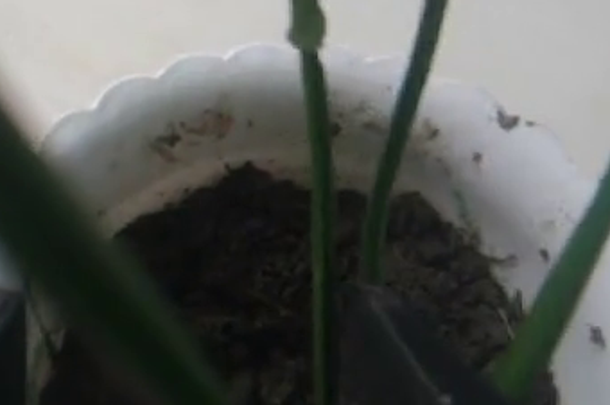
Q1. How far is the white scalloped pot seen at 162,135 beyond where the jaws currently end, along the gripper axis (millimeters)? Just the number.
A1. 58

